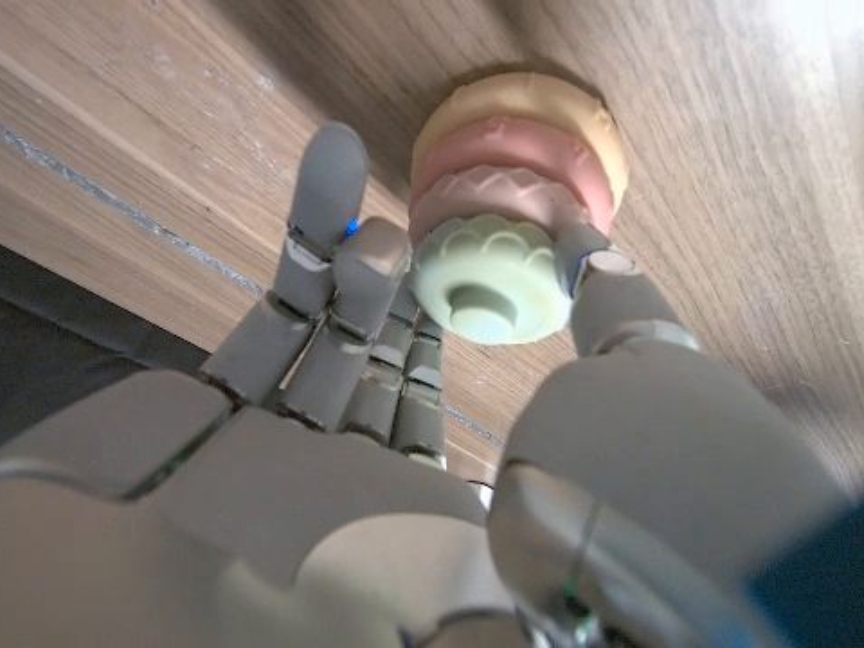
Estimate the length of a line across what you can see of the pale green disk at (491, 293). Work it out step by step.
True size ≈ 4.3 cm
Edge pixels: (491, 215), (491, 344)
Size in the image = 344 − 215 = 129 px
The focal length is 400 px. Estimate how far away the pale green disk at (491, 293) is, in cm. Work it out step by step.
Distance from the camera = focal length × true size ÷ size in the image = 400 × 4.3 ÷ 129 = 13.3 cm
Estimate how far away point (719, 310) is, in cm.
22.2
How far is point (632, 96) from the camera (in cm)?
14.6
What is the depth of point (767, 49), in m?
0.124
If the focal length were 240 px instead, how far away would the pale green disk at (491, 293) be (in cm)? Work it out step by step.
Distance from the camera = focal length × true size ÷ size in the image = 240 × 4.3 ÷ 129 = 8.0 cm
